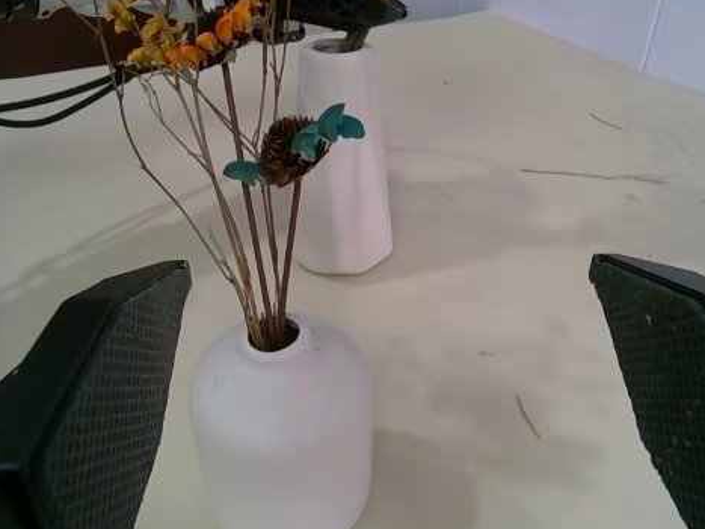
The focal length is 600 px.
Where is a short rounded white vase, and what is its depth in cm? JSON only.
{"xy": [284, 417], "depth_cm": 20.5}
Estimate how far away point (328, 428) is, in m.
0.21
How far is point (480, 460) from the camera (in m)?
0.29
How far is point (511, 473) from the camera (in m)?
0.29
